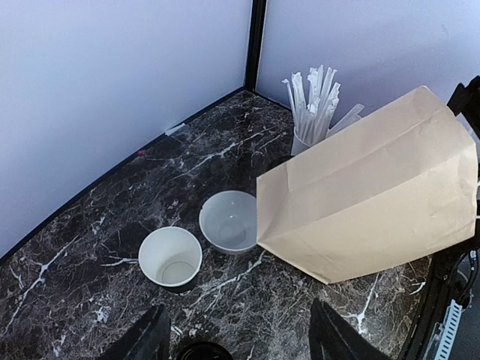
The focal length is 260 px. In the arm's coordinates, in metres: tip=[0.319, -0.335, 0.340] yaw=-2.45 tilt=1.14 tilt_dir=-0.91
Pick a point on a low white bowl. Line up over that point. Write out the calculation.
Low white bowl: pixel (227, 219)
Going straight down, the gripper lands at: (223, 353)
Offset right in the image ≈ 0.004 m
Offset up in the image ≈ 0.237 m
Image right, in the arm's axes = (cos(yaw), sin(yaw)) = (cos(-2.45), sin(-2.45)) = (-0.770, -0.638)
Image up, in the arm's axes = (-sin(yaw), cos(yaw)) = (0.638, -0.770)
Move = offset right × image right + offset up × image up = 0.004 × (-0.770, -0.638) + 0.237 × (0.638, -0.770) = (0.148, -0.185) m
New position = tip + move = (0.319, -0.335) + (0.148, -0.185) = (0.467, -0.520) m
Distance to move = √(0.148² + (-0.185)²) = 0.237 m
Lined up to begin with (within 0.02 m)? 0.237 ≥ 0.02, so no
